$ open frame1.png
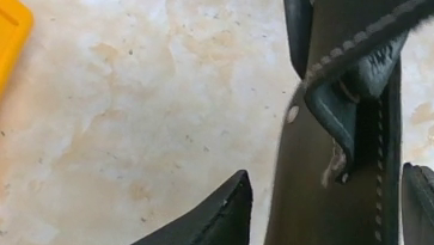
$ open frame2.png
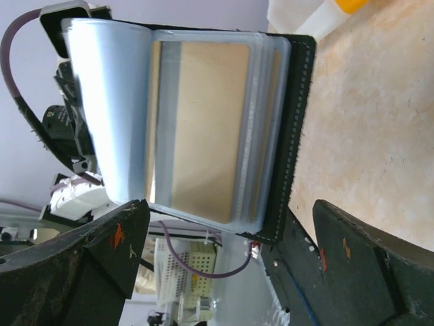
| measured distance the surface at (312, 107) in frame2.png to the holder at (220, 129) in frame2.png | 294 millimetres. |
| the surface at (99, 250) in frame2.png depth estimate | 98 millimetres. |
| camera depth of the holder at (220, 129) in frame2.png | 142 millimetres. |
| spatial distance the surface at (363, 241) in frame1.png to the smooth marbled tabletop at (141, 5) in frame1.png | 346 millimetres. |
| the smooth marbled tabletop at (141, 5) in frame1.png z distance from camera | 418 millimetres. |
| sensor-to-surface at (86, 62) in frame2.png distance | 161 millimetres. |
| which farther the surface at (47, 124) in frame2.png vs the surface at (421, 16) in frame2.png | The surface at (47, 124) in frame2.png. |
